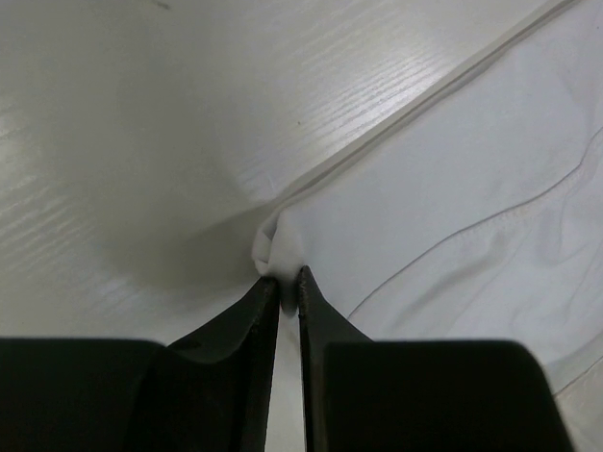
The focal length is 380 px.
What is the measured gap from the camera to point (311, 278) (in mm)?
129

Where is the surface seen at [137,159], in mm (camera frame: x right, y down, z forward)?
(-49, -20, 112)

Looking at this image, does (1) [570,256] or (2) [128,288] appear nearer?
(2) [128,288]

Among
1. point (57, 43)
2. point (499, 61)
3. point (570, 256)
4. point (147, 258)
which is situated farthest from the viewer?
point (570, 256)

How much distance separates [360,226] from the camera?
0.525ft

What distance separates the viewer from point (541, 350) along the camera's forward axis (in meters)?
0.30

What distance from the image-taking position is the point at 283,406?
0.20 m

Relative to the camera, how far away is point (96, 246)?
0.12 meters

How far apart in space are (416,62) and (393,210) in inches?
2.33

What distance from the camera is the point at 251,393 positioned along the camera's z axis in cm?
7.5

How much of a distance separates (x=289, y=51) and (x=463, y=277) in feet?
0.51

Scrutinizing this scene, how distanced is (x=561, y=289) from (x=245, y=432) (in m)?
0.28

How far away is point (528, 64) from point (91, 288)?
0.622 feet

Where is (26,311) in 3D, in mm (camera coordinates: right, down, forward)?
(-87, 27, 119)

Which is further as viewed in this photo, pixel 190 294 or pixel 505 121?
pixel 505 121

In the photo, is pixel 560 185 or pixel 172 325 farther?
pixel 560 185

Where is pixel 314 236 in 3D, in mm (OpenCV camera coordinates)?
(5, 4, 152)

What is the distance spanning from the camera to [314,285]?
0.12m

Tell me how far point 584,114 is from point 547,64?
0.146 feet

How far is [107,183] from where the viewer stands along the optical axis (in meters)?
0.11

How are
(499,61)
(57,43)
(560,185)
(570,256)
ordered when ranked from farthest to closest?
(570,256) > (560,185) > (499,61) > (57,43)

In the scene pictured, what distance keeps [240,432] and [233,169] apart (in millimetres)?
82

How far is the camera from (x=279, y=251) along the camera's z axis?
0.15 meters
